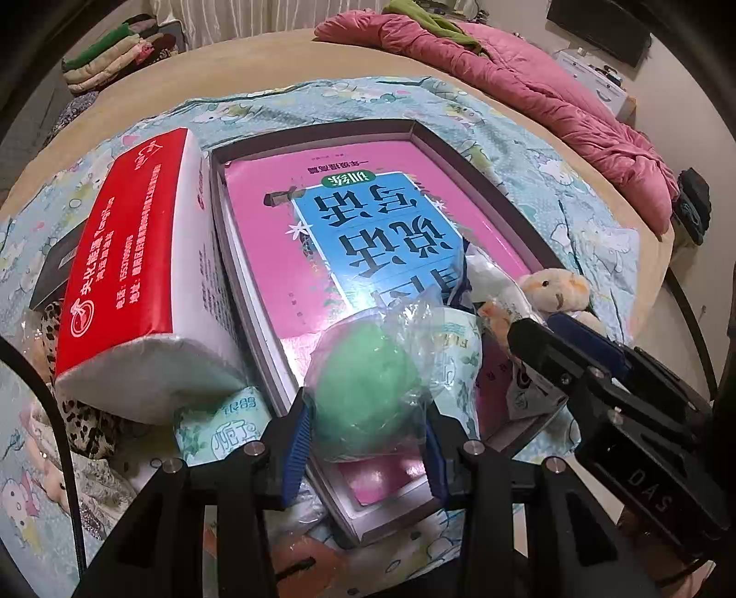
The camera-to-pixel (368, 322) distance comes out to 10.6 cm.
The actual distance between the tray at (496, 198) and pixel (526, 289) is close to 9.8 cm.
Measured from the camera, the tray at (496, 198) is 22.2 cm away.
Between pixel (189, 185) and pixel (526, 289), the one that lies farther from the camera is pixel (526, 289).
